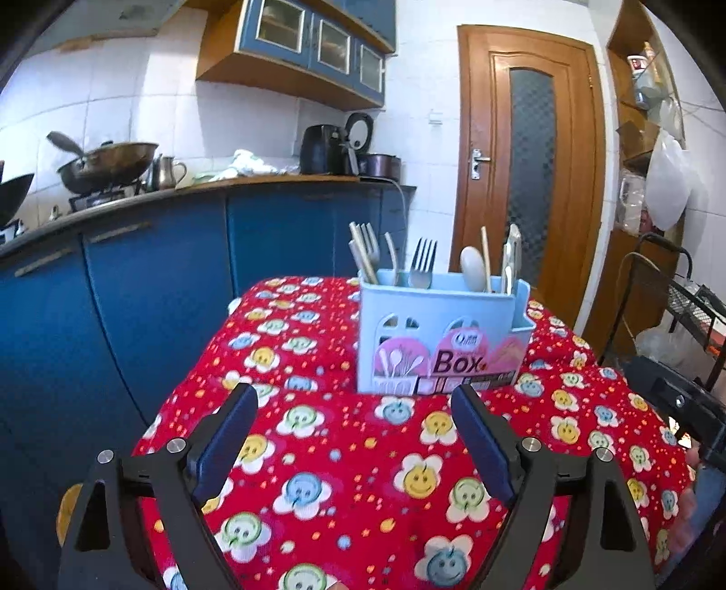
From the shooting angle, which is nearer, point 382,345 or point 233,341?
point 382,345

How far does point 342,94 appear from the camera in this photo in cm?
118.8

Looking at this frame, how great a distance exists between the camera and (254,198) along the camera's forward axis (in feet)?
2.274

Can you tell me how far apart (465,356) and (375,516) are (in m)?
0.167

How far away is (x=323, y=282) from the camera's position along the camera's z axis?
54.3cm

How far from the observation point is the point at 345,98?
1.258 m

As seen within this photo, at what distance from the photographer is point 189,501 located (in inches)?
1.80

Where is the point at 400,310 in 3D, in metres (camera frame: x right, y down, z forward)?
(0.038, 0.000, 0.238)

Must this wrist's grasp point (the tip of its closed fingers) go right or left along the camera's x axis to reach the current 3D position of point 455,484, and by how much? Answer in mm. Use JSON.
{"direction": "right", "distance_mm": 74}

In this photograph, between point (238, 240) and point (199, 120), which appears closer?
point (238, 240)

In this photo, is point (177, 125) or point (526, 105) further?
point (526, 105)

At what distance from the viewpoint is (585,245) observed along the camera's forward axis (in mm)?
1129

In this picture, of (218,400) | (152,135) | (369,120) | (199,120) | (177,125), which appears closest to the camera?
(218,400)

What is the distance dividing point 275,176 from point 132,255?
1.436 feet

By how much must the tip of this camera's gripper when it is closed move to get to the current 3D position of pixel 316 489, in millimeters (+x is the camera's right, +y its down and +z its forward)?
(-28, 93, 40)

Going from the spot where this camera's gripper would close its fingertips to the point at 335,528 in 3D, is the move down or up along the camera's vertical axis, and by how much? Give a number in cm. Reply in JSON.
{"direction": "down", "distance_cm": 10.8}

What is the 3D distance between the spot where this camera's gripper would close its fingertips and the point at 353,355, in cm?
20.2

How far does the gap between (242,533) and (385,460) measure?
122 millimetres

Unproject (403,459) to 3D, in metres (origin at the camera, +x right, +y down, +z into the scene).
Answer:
(0.037, 0.116, 0.197)

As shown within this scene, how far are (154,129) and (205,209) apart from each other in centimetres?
61.9

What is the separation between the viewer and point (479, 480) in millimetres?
172

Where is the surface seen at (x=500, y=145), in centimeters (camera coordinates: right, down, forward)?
(78.3, -90.1, 118.3)

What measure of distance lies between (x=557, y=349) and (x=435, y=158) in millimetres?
1453

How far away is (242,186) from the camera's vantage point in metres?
0.636

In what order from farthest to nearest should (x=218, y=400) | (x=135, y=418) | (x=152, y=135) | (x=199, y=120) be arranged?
(x=199, y=120) → (x=152, y=135) → (x=135, y=418) → (x=218, y=400)

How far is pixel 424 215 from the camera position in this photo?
5.259ft

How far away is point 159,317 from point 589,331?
1809 millimetres
